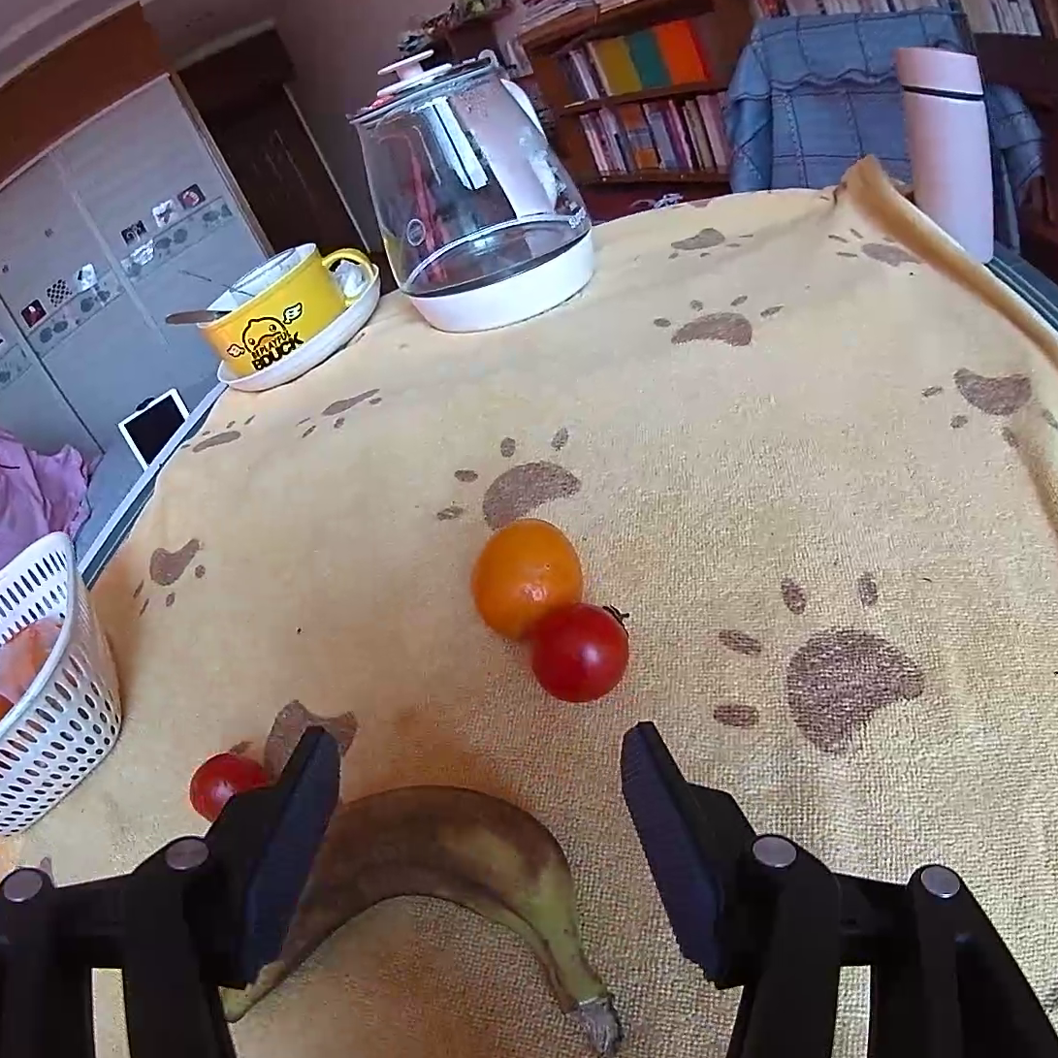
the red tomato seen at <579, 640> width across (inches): 1.1
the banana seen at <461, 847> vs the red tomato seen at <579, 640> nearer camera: banana
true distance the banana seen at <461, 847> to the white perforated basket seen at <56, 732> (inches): 7.6
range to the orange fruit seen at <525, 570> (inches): 7.4
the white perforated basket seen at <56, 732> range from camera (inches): 8.2
